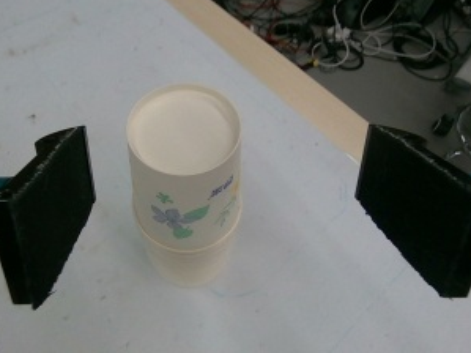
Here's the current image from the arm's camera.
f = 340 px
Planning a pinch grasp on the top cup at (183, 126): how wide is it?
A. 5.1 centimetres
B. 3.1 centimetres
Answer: A. 5.1 centimetres
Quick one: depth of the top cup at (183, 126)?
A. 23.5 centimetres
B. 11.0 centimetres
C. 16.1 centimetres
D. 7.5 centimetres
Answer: C. 16.1 centimetres
